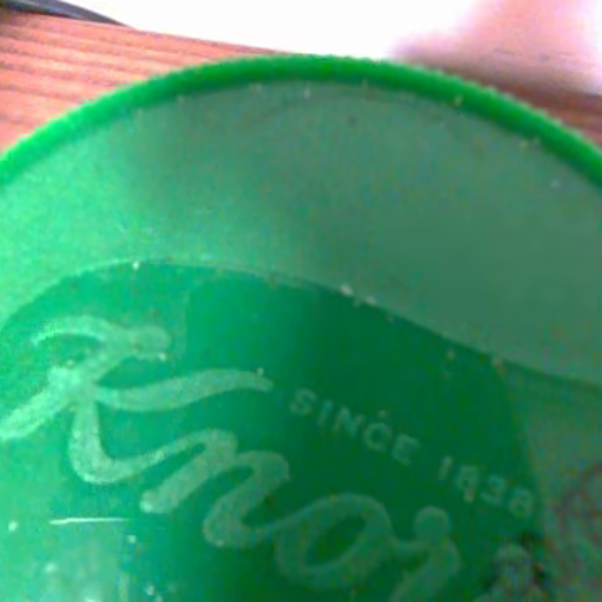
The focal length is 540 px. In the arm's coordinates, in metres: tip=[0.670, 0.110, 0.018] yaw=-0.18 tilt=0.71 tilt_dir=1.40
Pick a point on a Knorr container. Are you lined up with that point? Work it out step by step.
Knorr container: pixel (293, 368)
Spot straight below the gripper: (269, 497)
Error right in the picture ≈ 0.002 m
Error up in the picture ≈ 0.014 m
Picture right, in the arm's axes = (cos(yaw), sin(yaw)) = (cos(-0.18), sin(-0.18)) = (0.984, -0.179)
Picture up, in the arm's axes = (-sin(yaw), cos(yaw)) = (0.179, 0.984)
Move = error right × picture right + error up × picture up = 0.002 × (0.984, -0.179) + 0.014 × (0.179, 0.984) = (0.004, 0.013) m
Goal = tip + move = (0.670, 0.110) + (0.004, 0.013) = (0.674, 0.123) m
Distance to move = √(0.004² + 0.013²) = 0.014 m
Lined up (within 0.02 m)? 0.014 < 0.02, so yes
